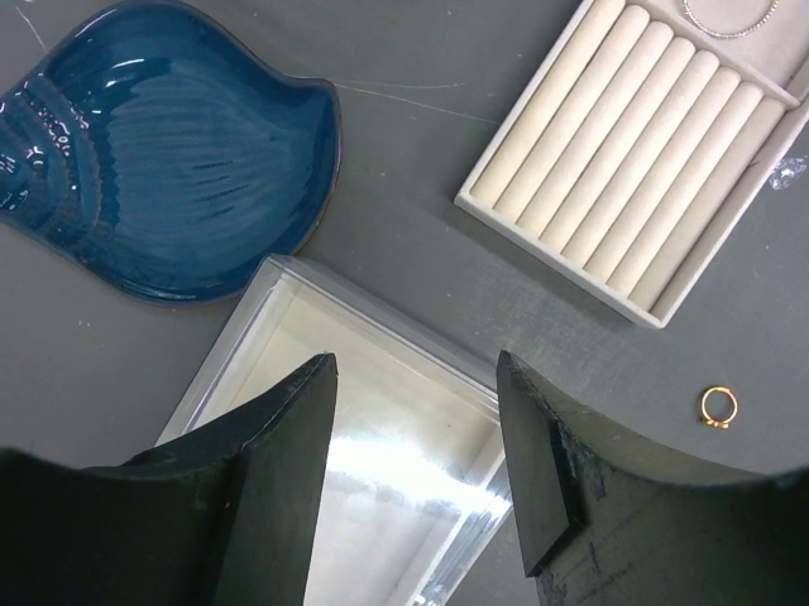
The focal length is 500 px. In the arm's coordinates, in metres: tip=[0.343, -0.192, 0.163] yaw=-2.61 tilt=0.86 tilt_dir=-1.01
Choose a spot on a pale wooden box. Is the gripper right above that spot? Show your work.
Pale wooden box: pixel (368, 481)
Where the gripper would land: (422, 342)
Error right in the picture: about -0.030 m
Error up in the picture: about -0.074 m
Picture right, in the arm's axes = (cos(yaw), sin(yaw)) = (cos(-2.61), sin(-2.61)) = (-0.862, -0.507)
Picture up, in the arm's axes = (-sin(yaw), cos(yaw)) = (0.507, -0.862)
Move = error right * picture right + error up * picture up = -0.030 * (-0.862, -0.507) + (-0.074) * (0.507, -0.862) = (-0.012, 0.079) m
New position = tip + move = (0.343, -0.192) + (-0.012, 0.079) = (0.331, -0.113) m
Length of the move = sqrt((-0.012)^2 + 0.079^2) = 0.080 m
Lined up (within 0.02 m)? 0.080 >= 0.02, so no
